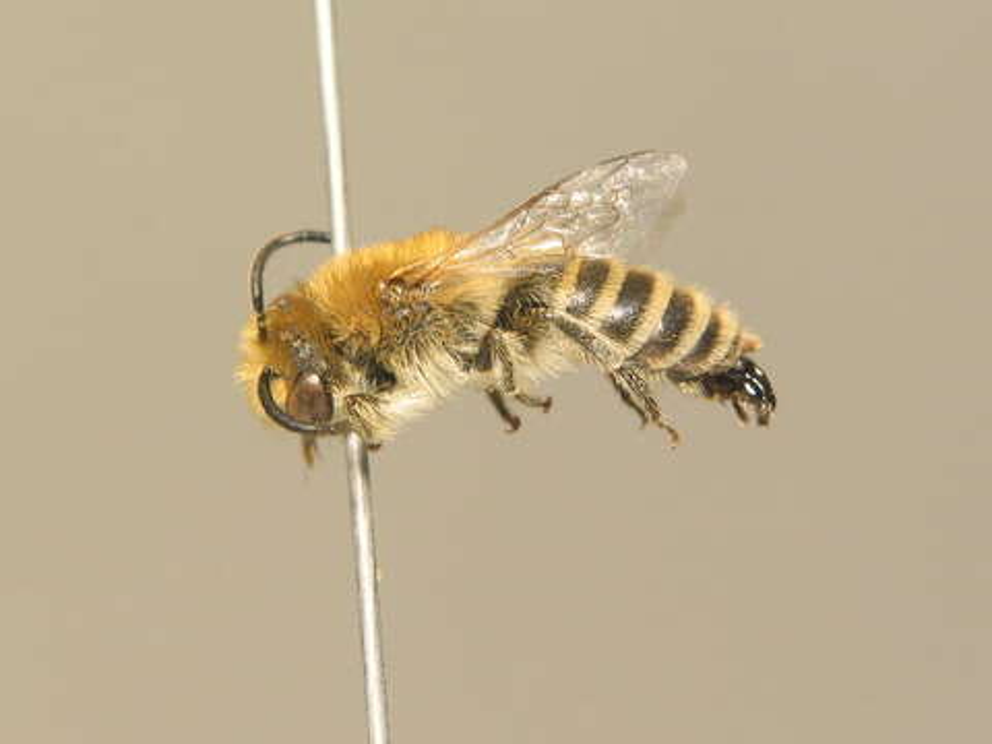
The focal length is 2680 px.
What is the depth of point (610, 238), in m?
0.060
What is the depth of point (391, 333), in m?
0.058
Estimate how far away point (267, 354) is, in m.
0.057
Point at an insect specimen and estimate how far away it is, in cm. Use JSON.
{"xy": [499, 317], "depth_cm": 5.9}
